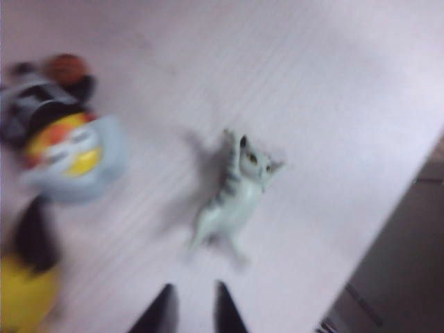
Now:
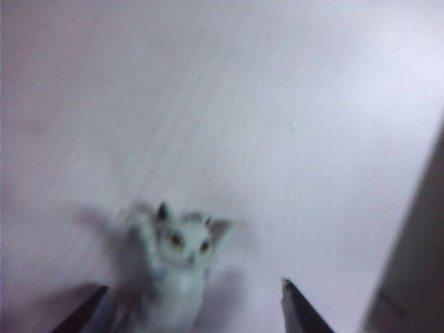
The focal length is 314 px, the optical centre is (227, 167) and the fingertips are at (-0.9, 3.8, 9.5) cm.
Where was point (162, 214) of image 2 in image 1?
[243, 142]
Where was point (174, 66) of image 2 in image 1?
[265, 48]
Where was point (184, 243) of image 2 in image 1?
[257, 161]
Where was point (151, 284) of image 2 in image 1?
[229, 184]
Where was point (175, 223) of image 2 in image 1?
[252, 149]
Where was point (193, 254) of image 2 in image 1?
[261, 170]
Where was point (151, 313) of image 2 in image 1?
[226, 202]
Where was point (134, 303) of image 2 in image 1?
[214, 195]
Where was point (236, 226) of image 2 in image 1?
[287, 166]
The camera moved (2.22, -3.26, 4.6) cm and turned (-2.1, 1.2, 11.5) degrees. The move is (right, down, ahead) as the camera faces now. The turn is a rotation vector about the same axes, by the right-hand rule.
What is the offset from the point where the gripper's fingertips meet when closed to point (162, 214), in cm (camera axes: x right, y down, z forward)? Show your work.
Match in image 1: (243, 142)
Lens distortion: small
With the camera's turn undone = (243, 142) rotated by (2.1, -1.2, -11.5) degrees = (230, 128)
Parallax in y = 128 − 214 = -86 px
Pixels from centre = 128 − 167 = -39 px
Depth = (focal length × move down − pixels from centre × move ahead) ÷ parallax = (314 × (-3.26) − (-39) × 4.6) ÷ (-86) = (-1023.64 − (-179.4)) ÷ (-86) = -844.24 ÷ (-86) = 9.8 cm
Right of the camera = (x − centre x) × depth ÷ focal length = (162 − 227) × 9.8 ÷ 314 = -2.0 cm
Down from the camera = (y − centre y) × depth ÷ focal length = (214 − 167) × 9.8 ÷ 314 = 1.5 cm
From the fingertips = (right, down, depth) − fingertips = (-2.0, 1.5, 9.8) − (-0.9, 3.8, 9.5) = (-1.1, -2.3, 0.3) cm
Is that point where the fingertips would close? no
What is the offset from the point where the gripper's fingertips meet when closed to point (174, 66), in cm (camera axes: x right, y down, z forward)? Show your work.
Match in image 1: (265, 48)
Lens distortion: small
With the camera's turn undone = (265, 48) rotated by (2.1, -1.2, -11.5) degrees = (233, 30)
Parallax in x = 233 − 174 = 59 px
Pixels from centre = 233 − 227 = 6 px
Depth = (focal length × move right − pixels from centre × move ahead) ÷ parallax = (314 × 2.22 − 6 × 4.6) ÷ 59 = (697.08 − 27.6) ÷ 59 = 669.48 ÷ 59 = 11.3 cm
Right of the camera = (x − centre x) × depth ÷ focal length = (174 − 227) × 11.3 ÷ 314 = -1.9 cm
Down from the camera = (y − centre y) × depth ÷ focal length = (66 − 167) × 11.3 ÷ 314 = -3.6 cm
From the fingertips = (right, down, depth) − fingertips = (-1.9, -3.6, 11.3) − (-0.9, 3.8, 9.5) = (-1.0, -7.4, 1.8) cm
Is that point where the fingertips would close? no
